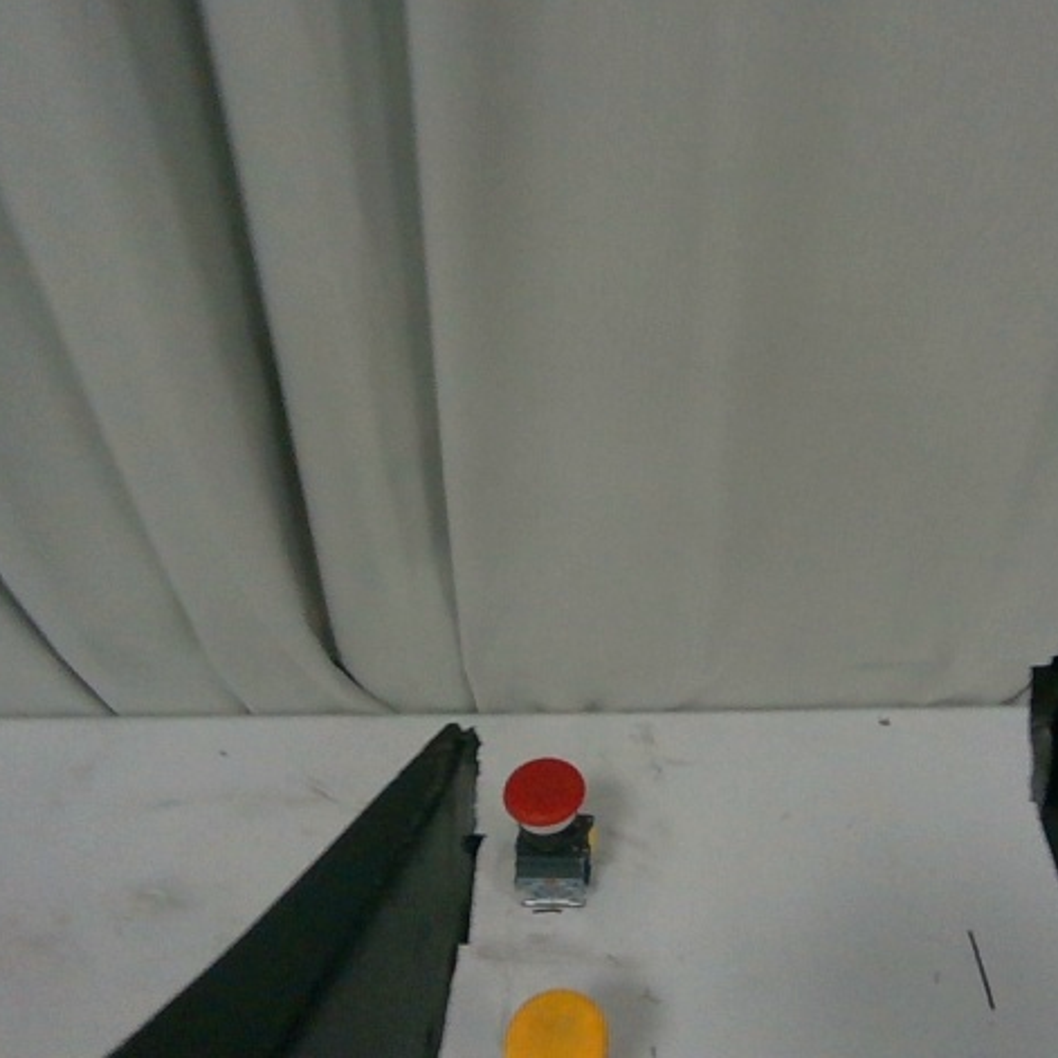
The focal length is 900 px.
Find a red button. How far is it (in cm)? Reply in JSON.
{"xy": [546, 787], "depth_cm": 40.6}
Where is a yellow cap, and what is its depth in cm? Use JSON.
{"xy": [558, 1025], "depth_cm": 32.1}
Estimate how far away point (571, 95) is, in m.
0.30
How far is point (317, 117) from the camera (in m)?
0.30
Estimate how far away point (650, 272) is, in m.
0.34
